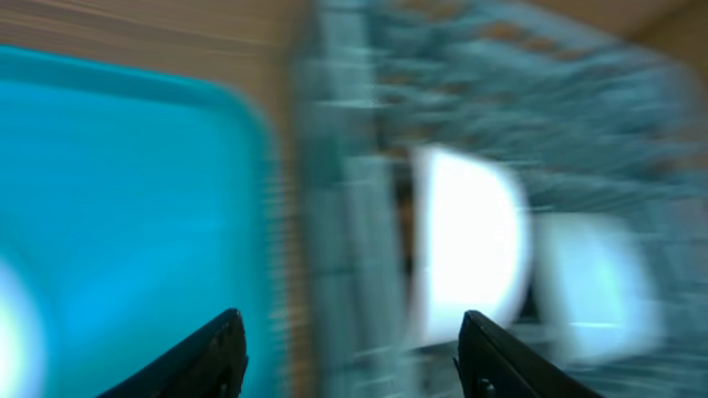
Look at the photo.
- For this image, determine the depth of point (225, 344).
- Roughly 8.1 centimetres.
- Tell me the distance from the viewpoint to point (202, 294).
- Roughly 22.1 centimetres.
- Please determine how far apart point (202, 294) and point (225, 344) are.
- Roughly 15.6 centimetres.
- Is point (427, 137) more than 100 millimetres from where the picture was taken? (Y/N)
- Y.
